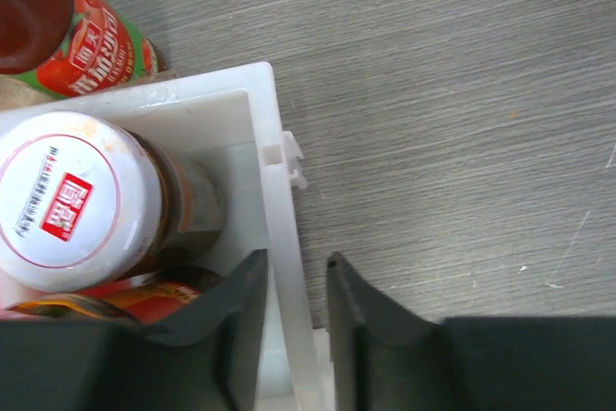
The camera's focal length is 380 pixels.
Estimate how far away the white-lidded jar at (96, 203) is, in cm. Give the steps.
True size ≈ 5.7 cm
Edge pixels: (73, 112), (115, 278)
Size in pixels = sqrt((115 - 73)^2 + (278 - 112)^2) = 171 px
Depth = focal length * true size / size in pixels = 380 * 5.7 / 171 = 12.7 cm
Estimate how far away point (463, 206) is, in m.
0.206
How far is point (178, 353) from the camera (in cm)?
4.5
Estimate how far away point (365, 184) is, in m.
0.212
